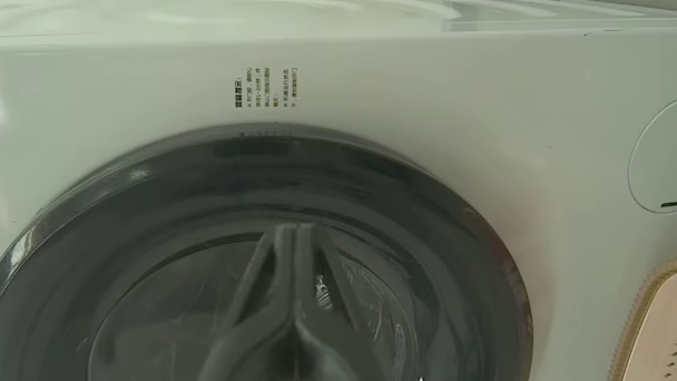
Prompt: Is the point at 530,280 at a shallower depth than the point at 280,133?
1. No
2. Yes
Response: 1. No

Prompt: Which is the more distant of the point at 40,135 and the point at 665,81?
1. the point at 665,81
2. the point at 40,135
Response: 1. the point at 665,81

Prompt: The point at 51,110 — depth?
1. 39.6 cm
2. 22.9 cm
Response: 1. 39.6 cm

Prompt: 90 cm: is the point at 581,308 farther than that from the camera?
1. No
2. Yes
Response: 1. No

